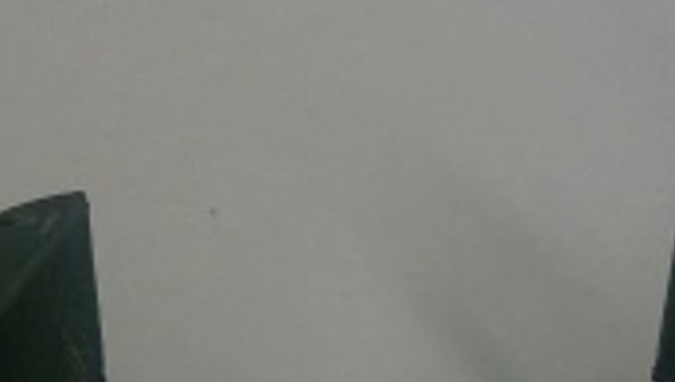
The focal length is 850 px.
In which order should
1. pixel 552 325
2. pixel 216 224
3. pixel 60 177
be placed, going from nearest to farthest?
pixel 552 325 → pixel 216 224 → pixel 60 177

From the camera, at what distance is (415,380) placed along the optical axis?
0.166m

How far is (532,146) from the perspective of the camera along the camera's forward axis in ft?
0.608

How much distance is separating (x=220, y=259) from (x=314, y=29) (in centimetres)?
6.6

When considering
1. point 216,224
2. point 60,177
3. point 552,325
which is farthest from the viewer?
point 60,177

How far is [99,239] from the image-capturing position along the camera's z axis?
20.6 centimetres

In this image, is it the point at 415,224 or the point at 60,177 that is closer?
the point at 415,224

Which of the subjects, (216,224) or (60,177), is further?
(60,177)

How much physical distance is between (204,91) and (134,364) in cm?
7.3

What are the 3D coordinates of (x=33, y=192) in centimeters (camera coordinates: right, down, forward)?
(-7.9, 0.1, 21.9)

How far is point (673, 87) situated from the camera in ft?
0.601

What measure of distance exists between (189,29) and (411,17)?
0.061 metres

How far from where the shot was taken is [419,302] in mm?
175

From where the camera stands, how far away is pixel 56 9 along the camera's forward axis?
252mm

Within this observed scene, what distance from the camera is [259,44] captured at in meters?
0.222

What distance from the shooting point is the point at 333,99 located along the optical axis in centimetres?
20.7

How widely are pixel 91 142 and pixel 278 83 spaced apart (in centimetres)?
5.2

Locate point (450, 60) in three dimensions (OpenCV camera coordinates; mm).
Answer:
(26, -30, 203)

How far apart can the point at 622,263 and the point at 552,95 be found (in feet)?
0.142

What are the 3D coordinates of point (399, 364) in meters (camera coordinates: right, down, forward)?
(0.013, 0.035, 0.169)

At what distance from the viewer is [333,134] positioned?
0.662 ft
